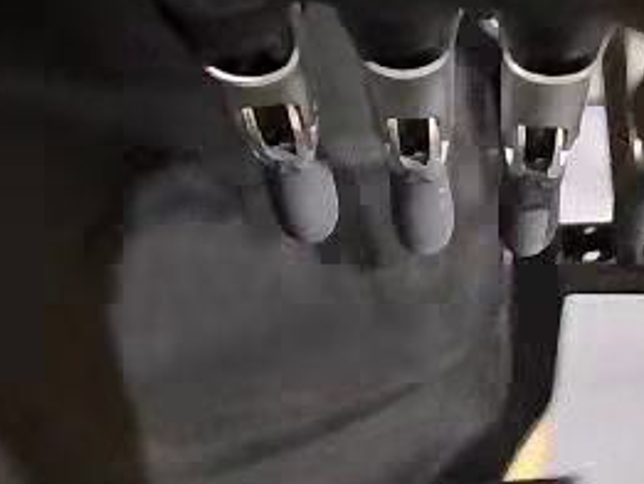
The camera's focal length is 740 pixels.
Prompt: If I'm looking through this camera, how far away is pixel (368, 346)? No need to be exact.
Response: 20 centimetres

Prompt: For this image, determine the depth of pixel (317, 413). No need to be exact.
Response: 18 centimetres

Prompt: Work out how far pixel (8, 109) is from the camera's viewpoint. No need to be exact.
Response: 11 centimetres

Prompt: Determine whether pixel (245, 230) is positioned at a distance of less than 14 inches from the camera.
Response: yes

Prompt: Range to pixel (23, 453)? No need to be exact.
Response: 11 centimetres

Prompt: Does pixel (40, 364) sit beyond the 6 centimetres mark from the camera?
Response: yes

